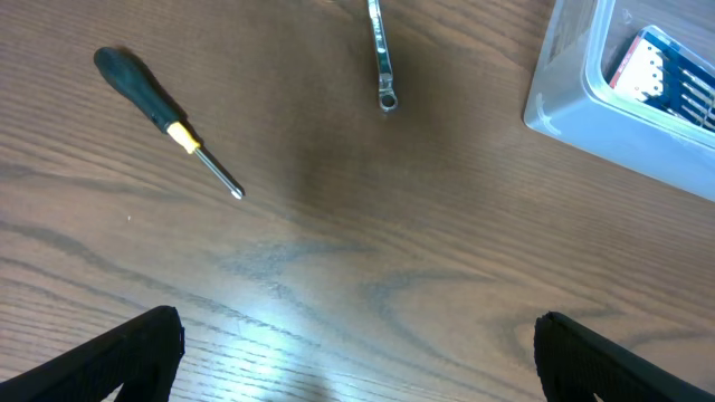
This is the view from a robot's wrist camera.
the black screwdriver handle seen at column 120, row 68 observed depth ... 10.3 inches
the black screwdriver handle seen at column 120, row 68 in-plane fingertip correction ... left by 6.9 inches / up by 1.7 inches
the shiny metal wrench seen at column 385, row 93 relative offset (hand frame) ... right by 0.9 inches / up by 0.8 inches / forward by 9.2 inches
